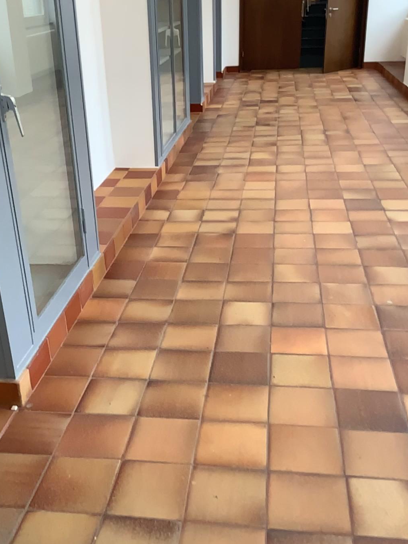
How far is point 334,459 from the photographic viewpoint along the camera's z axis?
216 cm

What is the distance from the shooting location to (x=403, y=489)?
6.63ft

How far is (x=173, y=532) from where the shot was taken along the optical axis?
1.86 metres

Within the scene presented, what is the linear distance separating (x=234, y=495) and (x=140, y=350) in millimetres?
1001

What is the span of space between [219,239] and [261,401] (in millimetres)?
1787

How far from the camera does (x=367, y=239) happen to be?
4.07 metres

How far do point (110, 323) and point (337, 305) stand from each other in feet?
3.72

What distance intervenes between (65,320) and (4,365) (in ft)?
2.20

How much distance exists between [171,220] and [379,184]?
5.73ft

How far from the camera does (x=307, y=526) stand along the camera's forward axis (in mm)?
1884

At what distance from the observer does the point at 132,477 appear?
208 cm

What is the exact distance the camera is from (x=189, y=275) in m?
3.61

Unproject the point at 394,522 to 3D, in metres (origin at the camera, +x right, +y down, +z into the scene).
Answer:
(0.56, 0.74, 1.89)

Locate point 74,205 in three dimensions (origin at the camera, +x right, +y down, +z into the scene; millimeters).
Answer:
(-695, -355, 3426)

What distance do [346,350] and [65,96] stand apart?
1825 millimetres

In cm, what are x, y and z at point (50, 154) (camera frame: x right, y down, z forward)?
(-77, -59, 319)

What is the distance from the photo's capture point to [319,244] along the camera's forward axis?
13.1ft

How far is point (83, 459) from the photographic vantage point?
2.17 metres
